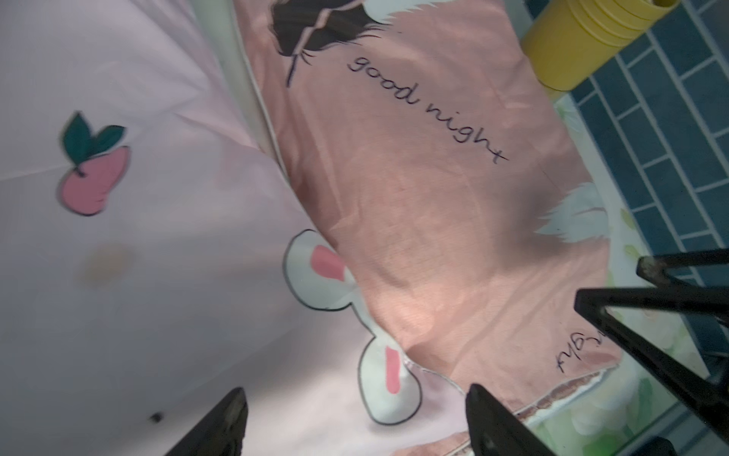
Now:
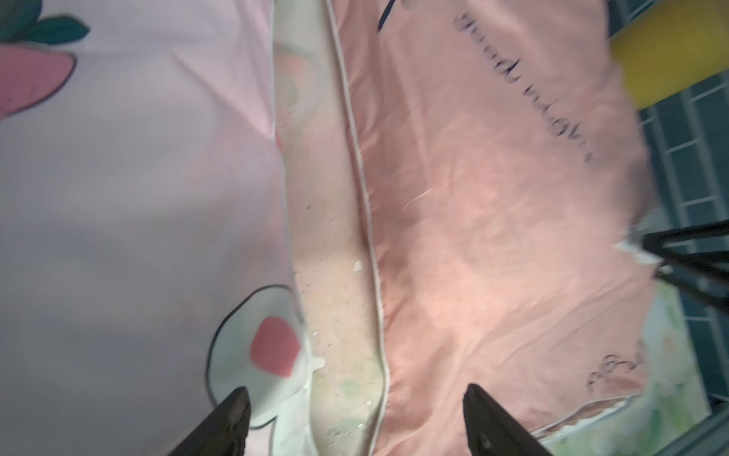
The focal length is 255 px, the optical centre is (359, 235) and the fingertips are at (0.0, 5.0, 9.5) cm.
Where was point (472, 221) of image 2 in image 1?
[383, 239]
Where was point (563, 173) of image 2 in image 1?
[468, 177]
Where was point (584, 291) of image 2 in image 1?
[513, 280]
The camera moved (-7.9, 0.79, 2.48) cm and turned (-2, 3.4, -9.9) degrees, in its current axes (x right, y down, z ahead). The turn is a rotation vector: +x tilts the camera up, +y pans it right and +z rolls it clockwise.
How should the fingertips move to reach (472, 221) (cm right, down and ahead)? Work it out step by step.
In image 1: (383, 239)
Lens distortion: small
Without the rotation = (383, 239) rotated by (2, -3.4, 9.9) degrees = (368, 233)
Shift in x = 368 - 472 = -104 px
Pixels from centre = 368 - 359 = 9 px
Depth = (focal length * move right - pixels from centre * move ahead) / shift = (255 * (-7.9) - 9 * 2.48) / (-104) = (-2014.5 - 22.32) / (-104) = -2036.82 / (-104) = 19.6 cm
Right of the camera = (x - centre x) * depth / focal length = (472 - 359) * 19.6 / 255 = 8.7 cm
Down from the camera = (y - centre y) * depth / focal length = (221 - 235) * 19.6 / 255 = -1.1 cm
Offset = (right, down, depth) - fingertips = (8.7, -1.1, 19.6) - (0.0, 5.0, 9.5) = (8.7, -6.1, 10.1) cm
Between the fingers? no
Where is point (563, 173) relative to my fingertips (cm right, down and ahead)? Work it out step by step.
In image 1: (468, 177)
Lens distortion: small
Without the rotation = (468, 177) rotated by (2, -3.4, 9.9) degrees = (460, 187)
Shift in x = 460 - 563 = -103 px
Pixels from centre = 460 - 359 = 101 px
Depth = (focal length * move right - pixels from centre * move ahead) / shift = (255 * (-7.9) - 101 * 2.48) / (-103) = (-2014.5 - 250.48) / (-103) = -2264.98 / (-103) = 22.0 cm
Right of the camera ≈ 17.6 cm
Down from the camera ≈ -5.0 cm
Offset = (right, down, depth) - fingertips = (17.6, -5.0, 22.0) - (0.0, 5.0, 9.5) = (17.6, -10.0, 12.5) cm
Between the fingers? no
